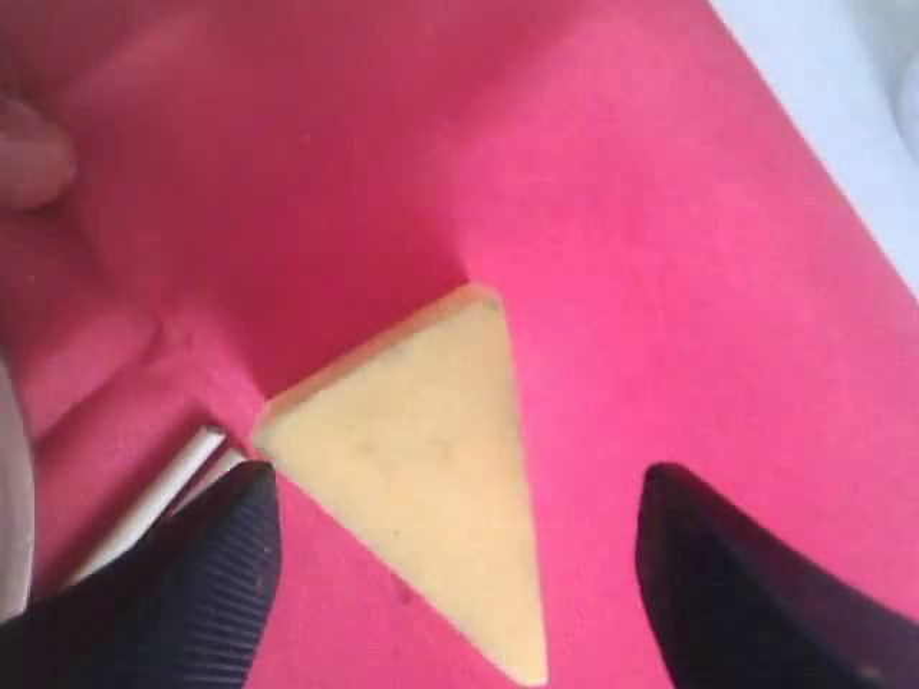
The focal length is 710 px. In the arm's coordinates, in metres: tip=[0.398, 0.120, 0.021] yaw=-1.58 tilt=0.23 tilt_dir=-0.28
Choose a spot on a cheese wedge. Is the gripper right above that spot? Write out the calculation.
Cheese wedge: pixel (432, 490)
Spot straight below the gripper: (463, 503)
Offset right in the image ~ -0.005 m
Offset up in the image ~ 0.003 m
Image right, in the arm's axes = (cos(yaw), sin(yaw)) = (cos(-1.58), sin(-1.58)) = (-0.009, -1.000)
Image up, in the arm's axes = (-sin(yaw), cos(yaw)) = (1.000, -0.009)
Move = offset right * image right + offset up * image up = -0.005 * (-0.009, -1.000) + 0.003 * (1.000, -0.009) = (0.003, 0.005) m
New position = tip + move = (0.398, 0.120) + (0.003, 0.005) = (0.401, 0.125) m
Length of the move = sqrt(0.003**2 + 0.005**2) = 0.006 m
Lined up (within 0.02 m)? 0.006 < 0.02, so yes
